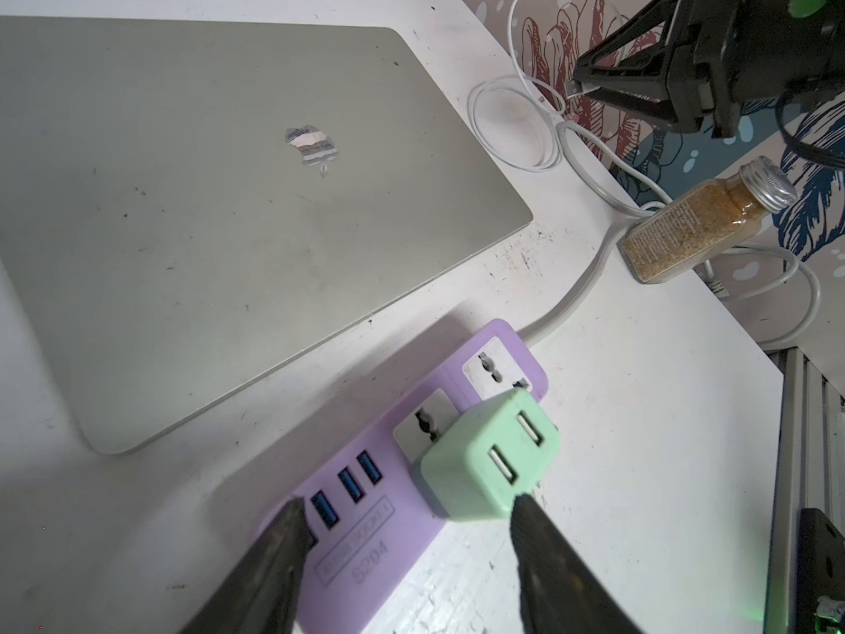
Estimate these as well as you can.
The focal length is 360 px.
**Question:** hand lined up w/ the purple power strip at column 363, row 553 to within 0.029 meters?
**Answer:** no

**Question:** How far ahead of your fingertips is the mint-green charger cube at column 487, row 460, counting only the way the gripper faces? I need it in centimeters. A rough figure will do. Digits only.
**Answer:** 2

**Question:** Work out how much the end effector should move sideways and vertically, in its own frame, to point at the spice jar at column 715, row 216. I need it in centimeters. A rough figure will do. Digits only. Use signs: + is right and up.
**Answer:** 25, 2

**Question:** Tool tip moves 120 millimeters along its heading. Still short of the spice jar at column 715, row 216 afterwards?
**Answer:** yes

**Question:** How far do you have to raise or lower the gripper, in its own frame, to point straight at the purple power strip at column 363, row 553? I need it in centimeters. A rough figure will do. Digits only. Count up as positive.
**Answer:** -4

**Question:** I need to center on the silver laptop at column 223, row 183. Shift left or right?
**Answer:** left

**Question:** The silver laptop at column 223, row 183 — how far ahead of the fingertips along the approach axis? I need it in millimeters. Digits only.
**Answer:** 132

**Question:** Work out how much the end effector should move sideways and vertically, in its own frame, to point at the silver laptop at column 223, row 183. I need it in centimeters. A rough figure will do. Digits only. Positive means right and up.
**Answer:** -10, 6

